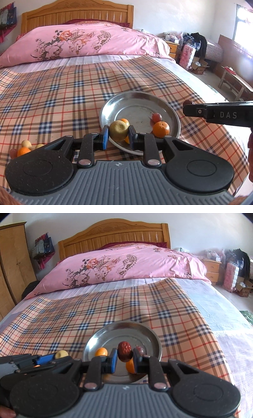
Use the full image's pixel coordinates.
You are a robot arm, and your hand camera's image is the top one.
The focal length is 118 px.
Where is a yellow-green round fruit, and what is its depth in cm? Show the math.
Position in the image: (119, 130)
Edge pixels: (119, 119), (119, 141)
Apparent size = 141 - 119 = 22 px
Actual size ≈ 2.7 cm
Distance from the camera = focal length · actual size / apparent size = 118 · 2.7 / 22 = 14.5 cm
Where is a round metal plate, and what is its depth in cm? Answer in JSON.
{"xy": [136, 101], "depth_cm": 36.2}
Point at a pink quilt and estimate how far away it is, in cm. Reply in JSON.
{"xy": [88, 39], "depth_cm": 73.1}
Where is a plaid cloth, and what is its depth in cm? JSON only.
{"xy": [55, 97], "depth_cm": 35.6}
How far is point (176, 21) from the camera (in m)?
1.898
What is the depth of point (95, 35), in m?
0.760
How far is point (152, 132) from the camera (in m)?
0.286
